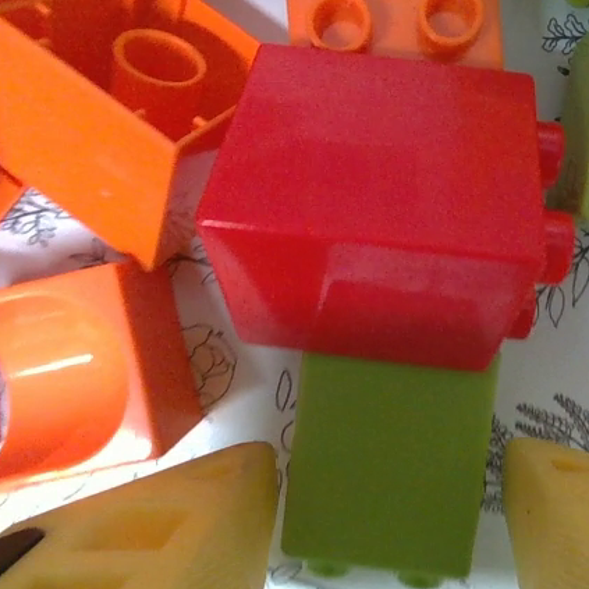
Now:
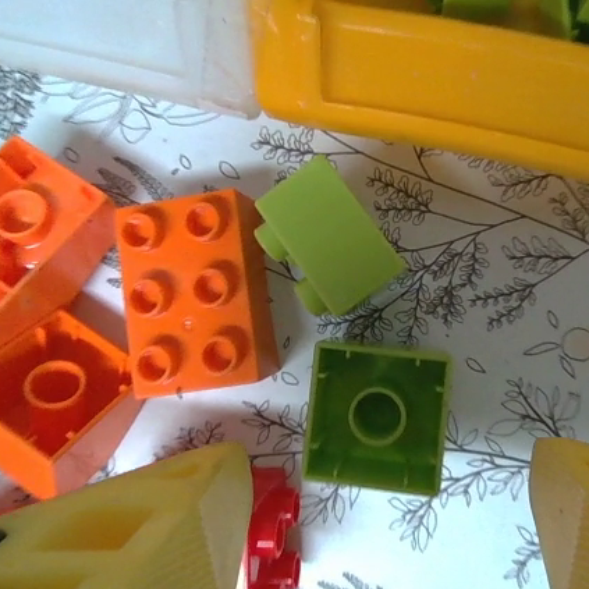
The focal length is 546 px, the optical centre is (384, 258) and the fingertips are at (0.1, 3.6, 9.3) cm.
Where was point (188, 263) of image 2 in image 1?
out of view
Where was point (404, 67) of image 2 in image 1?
out of view
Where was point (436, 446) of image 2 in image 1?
out of view
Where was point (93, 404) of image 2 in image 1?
[223, 96]
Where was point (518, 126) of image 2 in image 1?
out of view
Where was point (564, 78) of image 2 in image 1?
out of view
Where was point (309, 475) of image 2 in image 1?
out of view
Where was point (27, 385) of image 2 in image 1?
[117, 48]
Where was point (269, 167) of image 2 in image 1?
out of view
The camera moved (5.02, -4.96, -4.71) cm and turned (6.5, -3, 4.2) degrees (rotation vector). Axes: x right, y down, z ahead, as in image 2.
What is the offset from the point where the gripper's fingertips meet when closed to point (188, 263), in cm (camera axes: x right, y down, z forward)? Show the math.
Same point in image 1: out of view, so can't triangulate
Depth by eye ≈ 13.2 cm
Right of the camera = (x − centre x) × depth ÷ focal length = (188 − 384) × 13.2 ÷ 546 = -4.7 cm
Down from the camera = (y − centre y) × depth ÷ focal length = (263 − 258) × 13.2 ÷ 546 = 0.1 cm
From the fingertips = (right, down, depth) − fingertips = (-4.7, 0.1, 13.2) − (0.1, 3.6, 9.3) = (-4.8, -3.5, 3.9) cm
Between the fingers? no
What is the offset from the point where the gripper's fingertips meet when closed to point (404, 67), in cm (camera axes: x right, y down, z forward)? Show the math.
Same point in image 1: out of view, so can't triangulate
Depth by eye ≈ 11.0 cm
Right of the camera = (x − centre x) × depth ÷ focal length = (404 − 384) × 11.0 ÷ 546 = 0.4 cm
Down from the camera = (y − centre y) × depth ÷ focal length = (67 − 258) × 11.0 ÷ 546 = -3.8 cm
From the fingertips = (right, down, depth) − fingertips = (0.4, -3.8, 11.0) − (0.1, 3.6, 9.3) = (0.3, -7.4, 1.7) cm
Between the fingers? no
